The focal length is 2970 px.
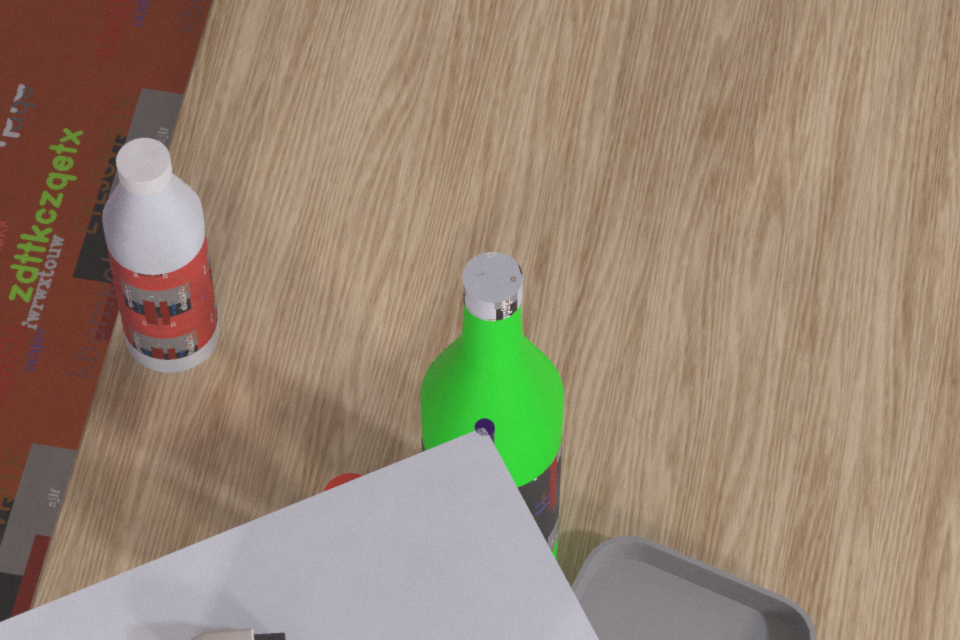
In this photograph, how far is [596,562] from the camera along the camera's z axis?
170.6 cm

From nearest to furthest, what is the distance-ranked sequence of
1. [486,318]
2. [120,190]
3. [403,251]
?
[486,318] < [120,190] < [403,251]

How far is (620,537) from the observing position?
5.584 feet

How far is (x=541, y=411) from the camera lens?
5.067 feet

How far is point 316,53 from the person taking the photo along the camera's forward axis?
191.9cm

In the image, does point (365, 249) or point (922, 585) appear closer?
point (922, 585)

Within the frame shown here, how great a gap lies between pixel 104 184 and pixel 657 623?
1.07 meters

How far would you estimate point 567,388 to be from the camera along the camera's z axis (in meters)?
1.78

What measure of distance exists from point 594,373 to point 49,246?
92.6 cm

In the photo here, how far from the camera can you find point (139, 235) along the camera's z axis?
167.6 cm

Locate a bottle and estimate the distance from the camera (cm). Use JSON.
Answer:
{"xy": [160, 261], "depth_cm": 168.9}

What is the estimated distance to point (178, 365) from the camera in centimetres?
178.6

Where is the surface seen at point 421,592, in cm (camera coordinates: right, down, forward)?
(-2.3, 10.6, 115.4)

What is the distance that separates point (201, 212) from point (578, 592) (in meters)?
0.31

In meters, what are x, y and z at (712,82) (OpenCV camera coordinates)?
(0.149, -0.153, 1.907)

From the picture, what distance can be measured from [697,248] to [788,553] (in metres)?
0.22

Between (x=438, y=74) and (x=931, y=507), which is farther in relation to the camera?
(x=438, y=74)

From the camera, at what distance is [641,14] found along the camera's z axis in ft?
6.35
